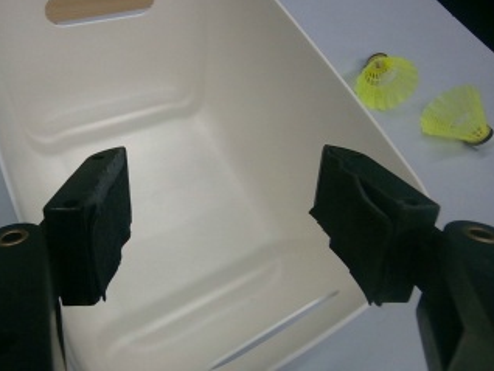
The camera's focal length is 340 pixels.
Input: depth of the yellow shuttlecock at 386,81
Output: Looking through the camera, the yellow shuttlecock at 386,81 is about 42.0 cm away.
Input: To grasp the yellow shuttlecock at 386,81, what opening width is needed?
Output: The width of the yellow shuttlecock at 386,81 is 6.4 cm.
